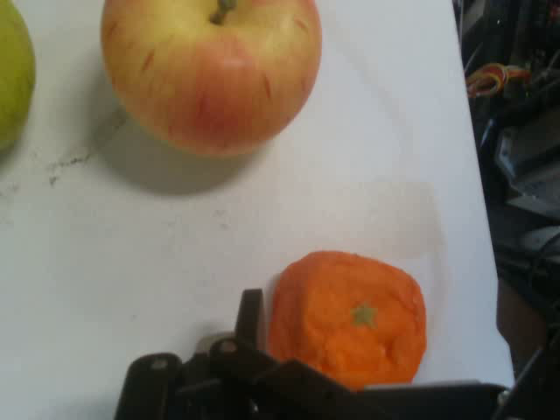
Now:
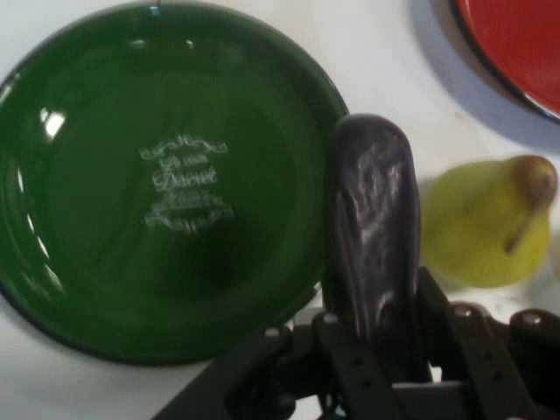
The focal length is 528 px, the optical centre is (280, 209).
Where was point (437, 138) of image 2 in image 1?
out of view
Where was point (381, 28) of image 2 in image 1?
out of view
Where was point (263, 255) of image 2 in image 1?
out of view
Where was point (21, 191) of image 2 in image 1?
out of view
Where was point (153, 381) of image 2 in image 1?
out of view
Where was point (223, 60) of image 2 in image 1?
out of view
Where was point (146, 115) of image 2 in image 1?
out of view
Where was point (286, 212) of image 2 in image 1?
out of view
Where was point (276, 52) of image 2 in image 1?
out of view
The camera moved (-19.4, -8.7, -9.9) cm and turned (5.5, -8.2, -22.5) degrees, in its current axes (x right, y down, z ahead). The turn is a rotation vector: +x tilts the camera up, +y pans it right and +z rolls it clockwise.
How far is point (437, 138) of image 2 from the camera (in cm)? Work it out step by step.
In image 1: out of view, so can't triangulate
Estimated depth ≈ 36.1 cm
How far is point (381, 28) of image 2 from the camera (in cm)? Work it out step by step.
In image 1: out of view, so can't triangulate
Estimated depth ≈ 37.4 cm
